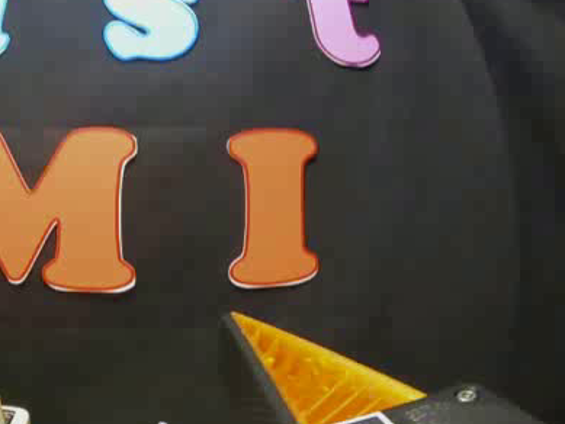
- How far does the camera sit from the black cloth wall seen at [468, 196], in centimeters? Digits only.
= 89.9
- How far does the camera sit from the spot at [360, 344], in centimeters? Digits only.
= 79.4
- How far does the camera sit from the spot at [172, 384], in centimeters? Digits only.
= 68.9
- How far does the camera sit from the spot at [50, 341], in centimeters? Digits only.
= 63.9
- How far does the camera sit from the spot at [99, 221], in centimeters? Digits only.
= 67.9
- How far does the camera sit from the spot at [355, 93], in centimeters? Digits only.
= 86.8
